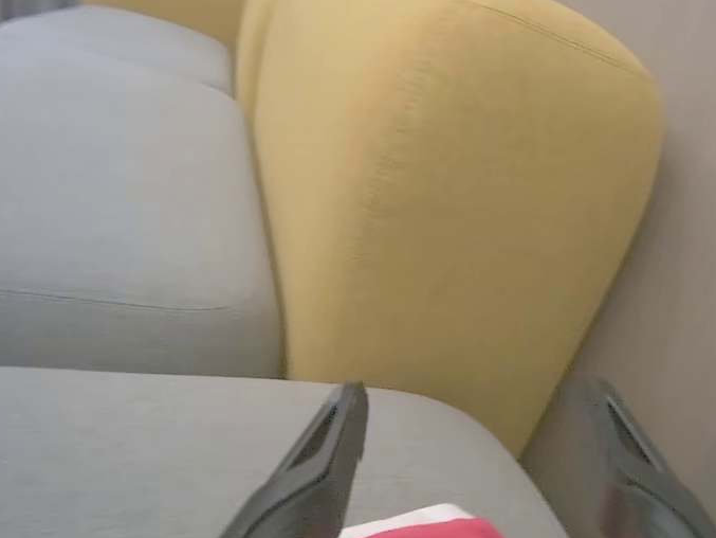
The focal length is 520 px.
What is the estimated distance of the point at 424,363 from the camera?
515mm

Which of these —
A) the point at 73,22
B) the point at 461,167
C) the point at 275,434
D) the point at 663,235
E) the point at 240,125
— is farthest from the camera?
the point at 73,22

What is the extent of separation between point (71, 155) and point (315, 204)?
0.340 m

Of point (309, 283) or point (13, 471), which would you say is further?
point (309, 283)

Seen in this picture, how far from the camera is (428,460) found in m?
0.348

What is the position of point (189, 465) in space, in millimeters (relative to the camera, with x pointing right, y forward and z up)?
(-92, 295, -108)

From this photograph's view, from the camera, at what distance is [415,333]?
50.1 centimetres

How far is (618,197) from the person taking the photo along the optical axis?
18.63 inches

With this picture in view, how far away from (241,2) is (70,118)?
1.933m

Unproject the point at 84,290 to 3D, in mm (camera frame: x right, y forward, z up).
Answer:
(-237, 516, -22)

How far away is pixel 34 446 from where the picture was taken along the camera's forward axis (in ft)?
0.943

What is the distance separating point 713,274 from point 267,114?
0.877 meters

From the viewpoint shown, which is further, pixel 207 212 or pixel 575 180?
pixel 207 212

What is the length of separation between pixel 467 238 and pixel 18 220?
419 mm

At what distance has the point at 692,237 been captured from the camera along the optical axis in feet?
1.547

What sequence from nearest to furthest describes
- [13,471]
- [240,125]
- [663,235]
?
[13,471] → [663,235] → [240,125]

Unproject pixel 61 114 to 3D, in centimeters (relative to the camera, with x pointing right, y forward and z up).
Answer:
(-40.6, 85.8, 20.9)

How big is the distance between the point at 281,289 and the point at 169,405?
0.980ft

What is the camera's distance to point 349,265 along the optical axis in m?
0.491

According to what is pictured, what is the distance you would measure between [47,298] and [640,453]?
0.526 metres

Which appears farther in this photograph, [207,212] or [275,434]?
[207,212]

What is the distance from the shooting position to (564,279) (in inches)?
19.62

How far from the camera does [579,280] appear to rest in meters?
0.505
